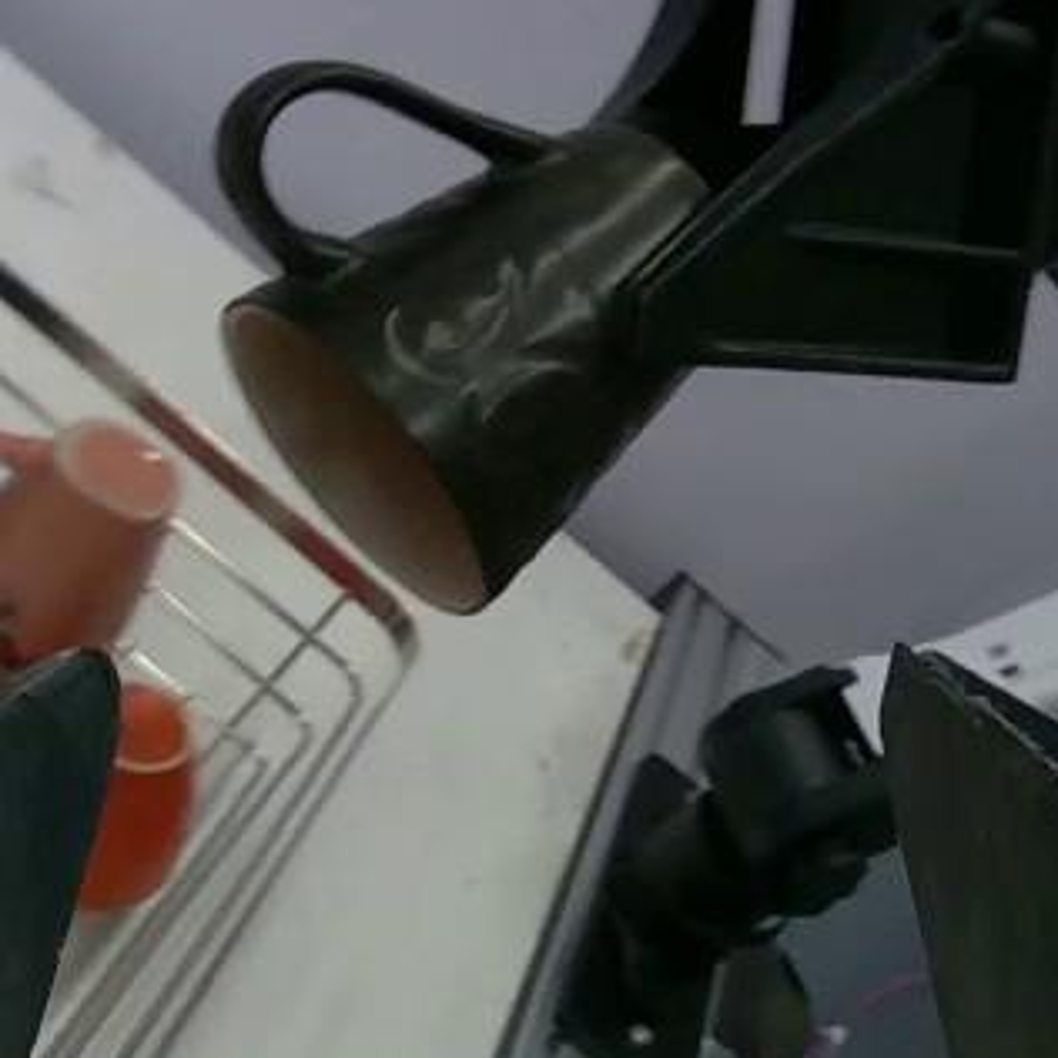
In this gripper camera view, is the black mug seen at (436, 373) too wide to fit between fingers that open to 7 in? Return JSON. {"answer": false}
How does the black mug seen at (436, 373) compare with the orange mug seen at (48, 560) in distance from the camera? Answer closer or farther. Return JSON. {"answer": "closer"}
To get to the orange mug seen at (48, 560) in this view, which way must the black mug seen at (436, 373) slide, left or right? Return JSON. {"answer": "left"}
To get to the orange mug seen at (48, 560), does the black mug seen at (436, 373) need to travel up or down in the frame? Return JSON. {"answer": "down"}
